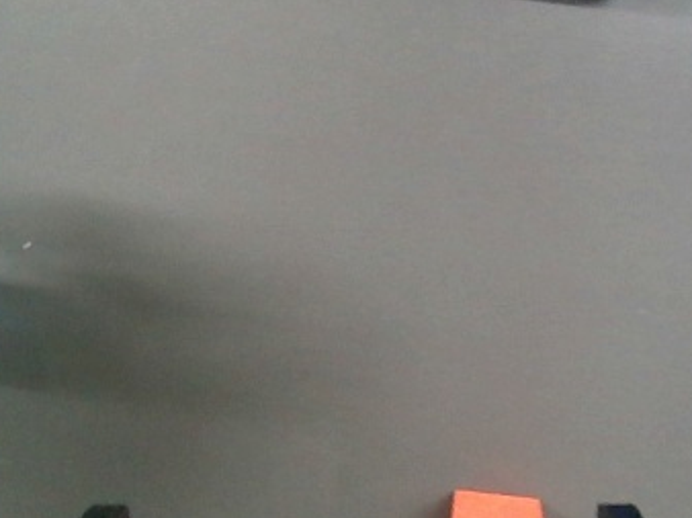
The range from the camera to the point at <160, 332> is 58.2 centimetres.
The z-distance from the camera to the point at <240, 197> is 55.1 centimetres.
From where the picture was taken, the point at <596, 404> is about 54.5 centimetres away.
